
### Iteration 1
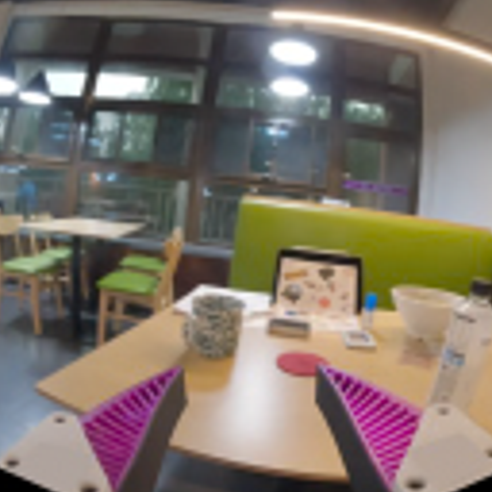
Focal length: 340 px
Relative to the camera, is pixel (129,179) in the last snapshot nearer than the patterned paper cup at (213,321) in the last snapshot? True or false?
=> False

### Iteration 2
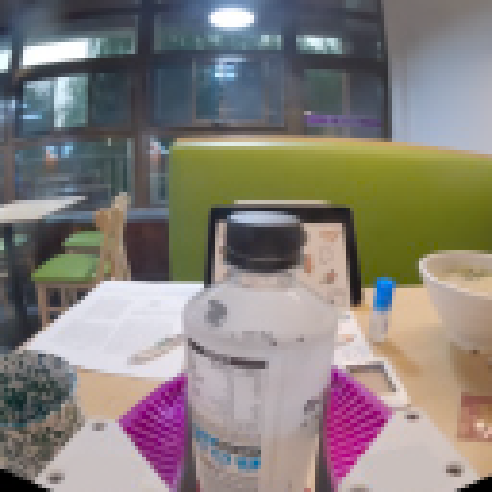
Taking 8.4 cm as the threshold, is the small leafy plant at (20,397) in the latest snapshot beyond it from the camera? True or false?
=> True
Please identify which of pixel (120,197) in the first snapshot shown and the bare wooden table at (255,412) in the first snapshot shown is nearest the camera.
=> That's the bare wooden table at (255,412) in the first snapshot shown.
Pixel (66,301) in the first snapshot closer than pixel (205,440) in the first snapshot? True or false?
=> False
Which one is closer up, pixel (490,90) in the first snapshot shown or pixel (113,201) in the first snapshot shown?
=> Pixel (490,90) in the first snapshot shown is closest.
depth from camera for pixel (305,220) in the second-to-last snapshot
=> It's 147 cm away.
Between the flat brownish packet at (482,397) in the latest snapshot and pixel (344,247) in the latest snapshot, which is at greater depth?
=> Pixel (344,247) in the latest snapshot is farther.
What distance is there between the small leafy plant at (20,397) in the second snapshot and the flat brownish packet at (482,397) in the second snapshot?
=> Close to 41 cm.
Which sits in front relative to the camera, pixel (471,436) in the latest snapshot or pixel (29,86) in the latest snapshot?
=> Pixel (471,436) in the latest snapshot is in front.
